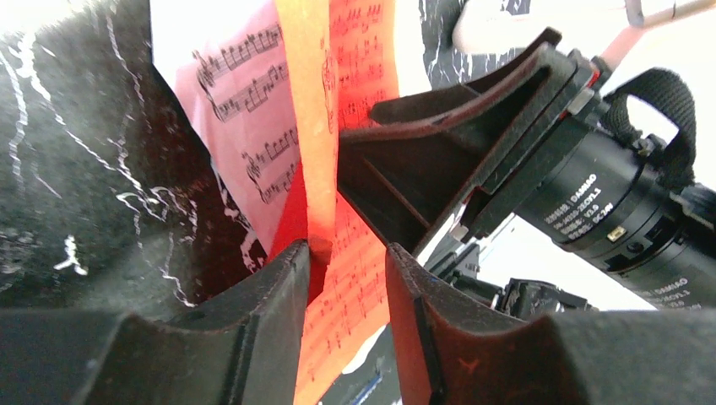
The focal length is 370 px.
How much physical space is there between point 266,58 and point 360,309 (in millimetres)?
203

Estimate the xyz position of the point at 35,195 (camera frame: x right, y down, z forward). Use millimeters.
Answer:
(-107, -4, 123)

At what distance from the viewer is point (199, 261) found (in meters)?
0.177

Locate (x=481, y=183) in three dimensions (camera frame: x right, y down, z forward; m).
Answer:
(0.048, -0.008, 0.134)

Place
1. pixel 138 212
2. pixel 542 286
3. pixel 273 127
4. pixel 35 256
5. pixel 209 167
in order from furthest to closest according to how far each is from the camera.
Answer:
1. pixel 542 286
2. pixel 273 127
3. pixel 209 167
4. pixel 138 212
5. pixel 35 256

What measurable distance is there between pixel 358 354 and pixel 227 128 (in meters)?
0.224

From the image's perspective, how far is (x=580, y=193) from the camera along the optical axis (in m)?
0.156

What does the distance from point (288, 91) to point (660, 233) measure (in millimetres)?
187

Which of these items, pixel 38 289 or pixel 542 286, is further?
pixel 542 286

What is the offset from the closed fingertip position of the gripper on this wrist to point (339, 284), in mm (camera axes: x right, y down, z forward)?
(-7, 40, 120)

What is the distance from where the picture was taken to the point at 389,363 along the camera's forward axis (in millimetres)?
371

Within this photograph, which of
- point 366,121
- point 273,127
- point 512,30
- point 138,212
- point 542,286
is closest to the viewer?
point 138,212

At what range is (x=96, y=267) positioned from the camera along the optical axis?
0.465 ft

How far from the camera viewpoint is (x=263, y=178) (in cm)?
19.7

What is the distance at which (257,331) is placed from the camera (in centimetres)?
7.1

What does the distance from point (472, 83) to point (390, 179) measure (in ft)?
0.340

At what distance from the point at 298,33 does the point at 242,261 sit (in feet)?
0.429

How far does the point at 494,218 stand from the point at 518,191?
0.060ft

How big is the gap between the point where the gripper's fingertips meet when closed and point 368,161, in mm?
43

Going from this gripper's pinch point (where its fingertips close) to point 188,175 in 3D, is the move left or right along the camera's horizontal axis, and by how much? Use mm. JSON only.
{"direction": "left", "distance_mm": 71}

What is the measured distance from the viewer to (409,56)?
0.938ft

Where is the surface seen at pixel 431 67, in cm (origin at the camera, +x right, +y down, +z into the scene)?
(7.0, -12.2, 32.2)

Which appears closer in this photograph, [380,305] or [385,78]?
[385,78]

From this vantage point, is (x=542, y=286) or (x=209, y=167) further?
(x=542, y=286)

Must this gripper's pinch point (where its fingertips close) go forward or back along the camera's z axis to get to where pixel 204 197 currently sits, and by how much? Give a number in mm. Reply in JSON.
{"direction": "forward", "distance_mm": 24}

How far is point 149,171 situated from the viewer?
15.1 centimetres

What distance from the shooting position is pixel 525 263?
0.676 metres
